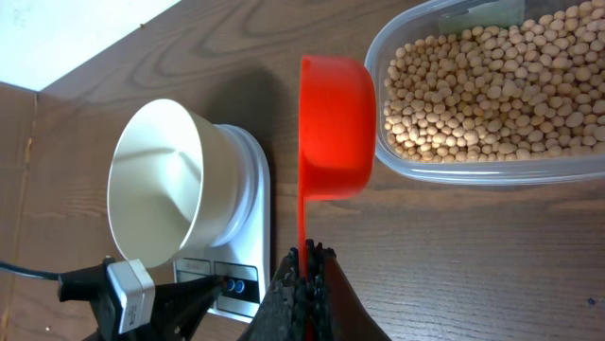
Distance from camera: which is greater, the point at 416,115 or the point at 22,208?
The point at 22,208.
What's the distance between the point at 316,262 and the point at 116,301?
8.4 inches.
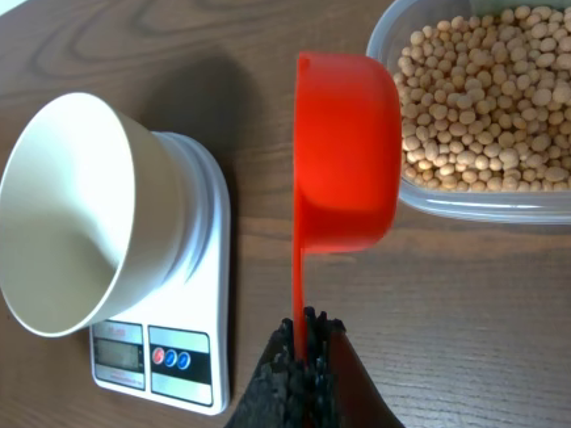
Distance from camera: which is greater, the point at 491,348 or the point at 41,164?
The point at 41,164.
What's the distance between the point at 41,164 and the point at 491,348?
13.8 inches.
